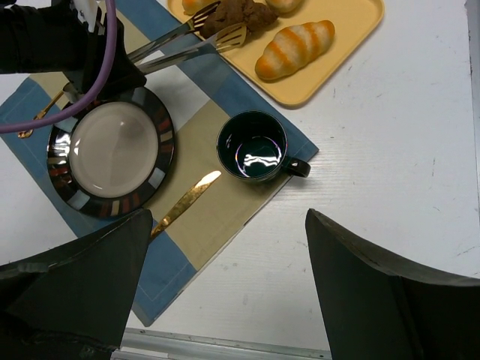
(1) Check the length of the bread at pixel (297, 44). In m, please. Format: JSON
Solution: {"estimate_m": 0.130}
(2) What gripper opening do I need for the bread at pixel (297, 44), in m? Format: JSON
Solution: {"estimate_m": 0.060}
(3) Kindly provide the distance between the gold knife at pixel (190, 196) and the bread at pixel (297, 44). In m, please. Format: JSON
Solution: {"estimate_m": 0.274}
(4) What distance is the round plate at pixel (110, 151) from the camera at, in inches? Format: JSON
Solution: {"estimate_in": 18.9}
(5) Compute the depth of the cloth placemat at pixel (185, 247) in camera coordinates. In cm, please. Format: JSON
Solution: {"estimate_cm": 44.6}
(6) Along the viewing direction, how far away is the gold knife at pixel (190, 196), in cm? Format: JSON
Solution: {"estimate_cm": 45.5}
